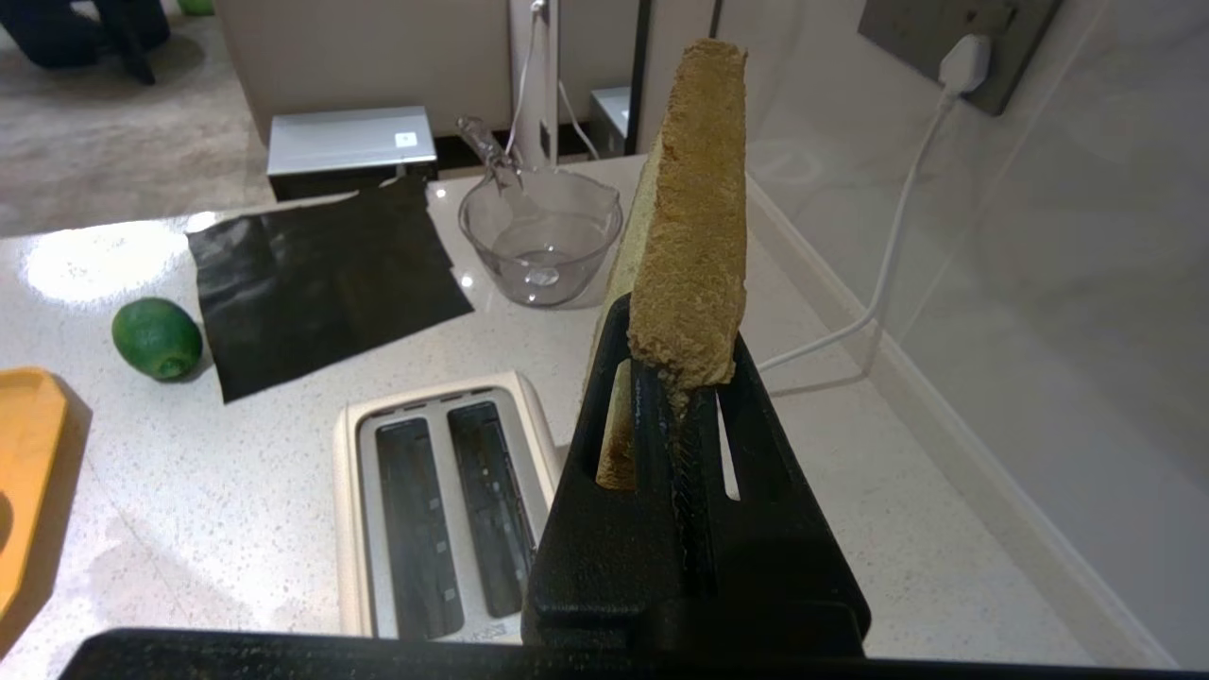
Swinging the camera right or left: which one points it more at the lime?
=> Left
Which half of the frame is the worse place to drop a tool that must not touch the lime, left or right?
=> Left
